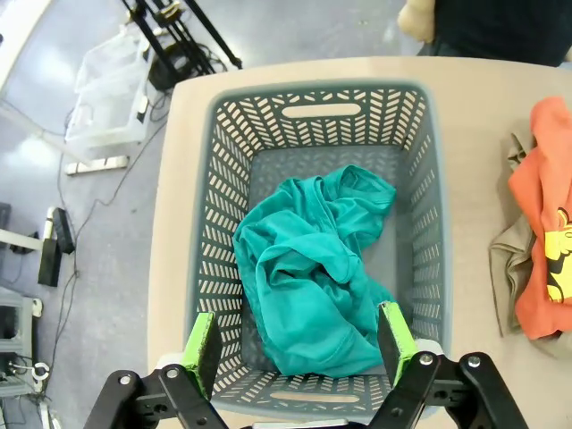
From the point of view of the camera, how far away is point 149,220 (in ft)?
4.71

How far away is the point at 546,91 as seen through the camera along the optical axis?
358mm

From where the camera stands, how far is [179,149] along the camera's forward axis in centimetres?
46.2

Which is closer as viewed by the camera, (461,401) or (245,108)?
(461,401)

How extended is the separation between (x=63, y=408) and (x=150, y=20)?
2.48 metres

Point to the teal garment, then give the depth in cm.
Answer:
(313,277), 30.1 cm

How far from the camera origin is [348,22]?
1.48 m

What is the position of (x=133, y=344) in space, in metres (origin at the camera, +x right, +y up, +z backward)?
(-0.695, -0.598, -1.304)

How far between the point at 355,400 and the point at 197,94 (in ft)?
1.54

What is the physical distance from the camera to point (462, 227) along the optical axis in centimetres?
35.3

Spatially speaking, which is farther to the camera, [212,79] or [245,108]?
[212,79]

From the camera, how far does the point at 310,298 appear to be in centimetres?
28.2

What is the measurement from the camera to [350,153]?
0.40 metres

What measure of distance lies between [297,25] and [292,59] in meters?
0.25

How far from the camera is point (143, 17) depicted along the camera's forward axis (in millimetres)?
939

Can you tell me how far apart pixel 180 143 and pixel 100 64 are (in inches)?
72.37

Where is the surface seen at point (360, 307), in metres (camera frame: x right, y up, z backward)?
(0.077, -0.094, -0.316)
